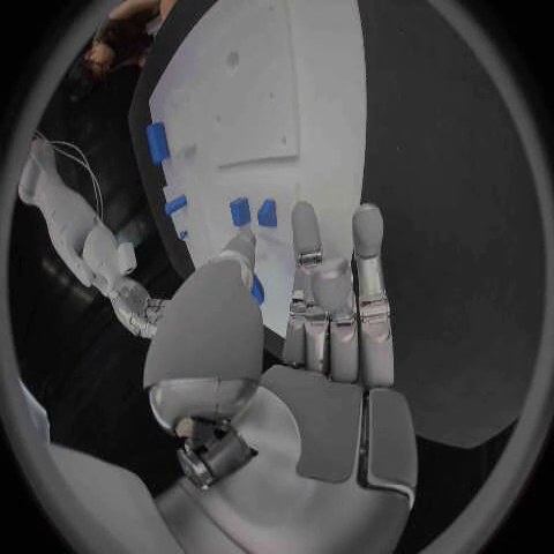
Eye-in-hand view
Depth of the surface at (166, 171) from the viewer? -> 24.4 cm.
How far back from the lens is the surface at (403, 262)? -> 10.3 cm.
Are the camera and the surface at (225, 221) separated by more than 12 cm? Yes or no? -> Yes.
Please estimate how far the surface at (199, 197) lies from the surface at (166, 171). -> 13.6 cm.
Estimate how far from the lens the surface at (199, 197) is. -> 21.2 cm.
Looking at this photo, is the surface at (272, 210) farther from the camera than the surface at (184, 167)? Yes or no? -> No.
